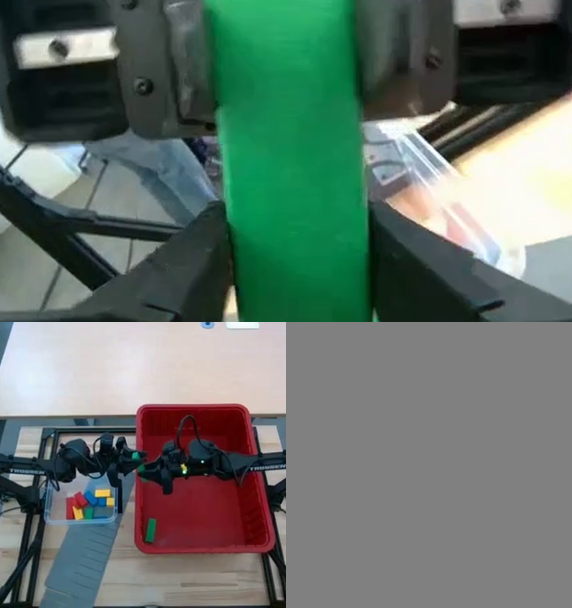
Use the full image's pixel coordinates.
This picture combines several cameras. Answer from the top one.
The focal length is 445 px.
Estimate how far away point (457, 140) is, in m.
0.576
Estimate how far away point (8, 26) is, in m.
0.134
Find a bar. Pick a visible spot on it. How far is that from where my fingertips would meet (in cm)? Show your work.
Where the fingertips would meet: at (305, 225), depth ≈ 10.9 cm
Bar: at (287, 150), depth ≈ 9.2 cm
Ahead = object depth − fingertip depth = 9.2 − 10.9 = -1.7 cm
Right of the fingertips ≈ -0.5 cm
Down from the fingertips ≈ -1.9 cm
Total distance = √(ahead² + right² + down²) = √((-1.7)² + (-0.5)² + (-1.9)²) = 2.6 cm
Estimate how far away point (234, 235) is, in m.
0.095
